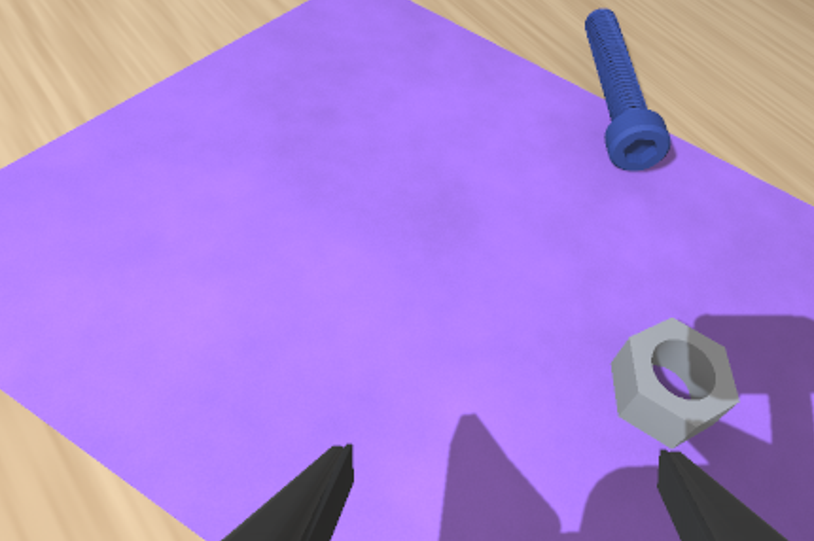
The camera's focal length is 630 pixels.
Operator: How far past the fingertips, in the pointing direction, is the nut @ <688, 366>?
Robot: 96 mm from the fingertips.
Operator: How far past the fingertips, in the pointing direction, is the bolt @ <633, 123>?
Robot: 172 mm from the fingertips.
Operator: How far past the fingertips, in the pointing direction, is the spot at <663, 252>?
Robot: 151 mm from the fingertips.
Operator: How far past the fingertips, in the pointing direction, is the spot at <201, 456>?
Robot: 44 mm from the fingertips.
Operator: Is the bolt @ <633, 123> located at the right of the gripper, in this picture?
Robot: yes
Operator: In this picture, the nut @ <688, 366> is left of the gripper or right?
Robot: My answer: right.
